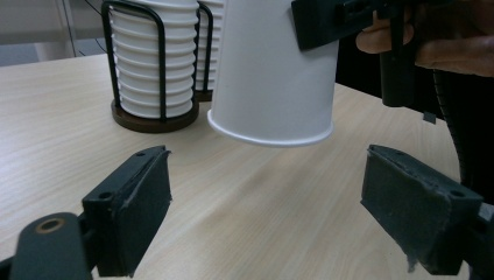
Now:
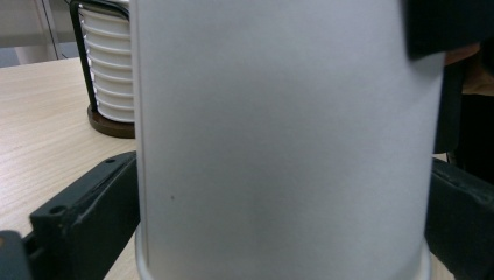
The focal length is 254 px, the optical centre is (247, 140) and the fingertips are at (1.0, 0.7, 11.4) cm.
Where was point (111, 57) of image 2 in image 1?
[136, 56]
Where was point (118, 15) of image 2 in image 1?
[146, 17]
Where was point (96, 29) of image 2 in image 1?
[124, 29]
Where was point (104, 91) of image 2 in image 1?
[128, 87]
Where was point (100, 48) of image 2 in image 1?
[127, 47]
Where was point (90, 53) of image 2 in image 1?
[117, 51]
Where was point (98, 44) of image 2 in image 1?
[125, 43]
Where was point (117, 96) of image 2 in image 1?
[140, 92]
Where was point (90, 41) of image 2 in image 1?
[117, 40]
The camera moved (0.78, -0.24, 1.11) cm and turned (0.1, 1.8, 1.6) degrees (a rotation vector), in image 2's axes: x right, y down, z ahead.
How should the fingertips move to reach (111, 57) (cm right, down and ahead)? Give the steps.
In image 1: (136, 56)
Lens distortion: small, but there's too little parallax to triangulate reliably
Depth by eye ~ 23.4 cm
Right of the camera = (x - centre x) * depth / focal length = (111 - 247) * 23.4 / 254 = -12.5 cm
Down from the camera = (y - centre y) * depth / focal length = (57 - 140) * 23.4 / 254 = -7.6 cm
Offset = (right, down, depth) - fingertips = (-12.5, -7.6, 23.4) - (1.0, 0.7, 11.4) = (-13.5, -8.3, 12.0) cm
Between the fingers? no
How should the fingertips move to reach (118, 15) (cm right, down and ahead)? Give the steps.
In image 1: (146, 17)
Lens distortion: small, but there's too little parallax to triangulate reliably
Depth by eye ~ 21.5 cm
Right of the camera = (x - centre x) * depth / focal length = (118 - 247) * 21.5 / 254 = -10.9 cm
Down from the camera = (y - centre y) * depth / focal length = (15 - 140) * 21.5 / 254 = -10.6 cm
Offset = (right, down, depth) - fingertips = (-10.9, -10.6, 21.5) - (1.0, 0.7, 11.4) = (-11.9, -11.3, 10.1) cm
Between the fingers? no
